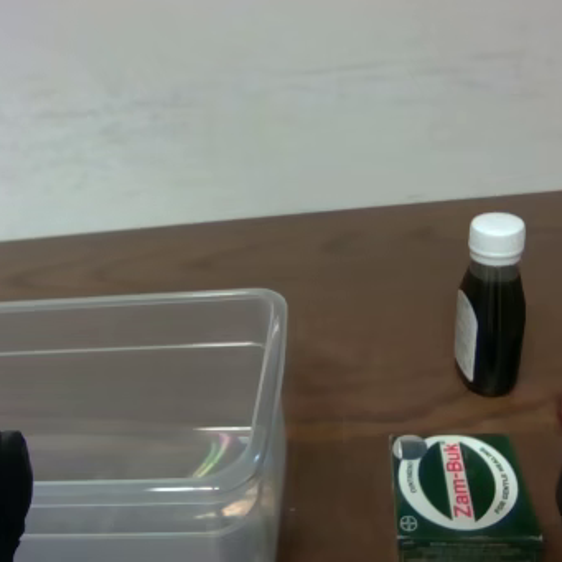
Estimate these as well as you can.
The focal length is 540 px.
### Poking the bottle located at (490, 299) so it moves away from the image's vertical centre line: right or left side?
Left.

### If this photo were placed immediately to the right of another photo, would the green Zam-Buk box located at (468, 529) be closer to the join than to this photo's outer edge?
No.

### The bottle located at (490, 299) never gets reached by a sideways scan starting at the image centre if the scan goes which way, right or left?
Left.

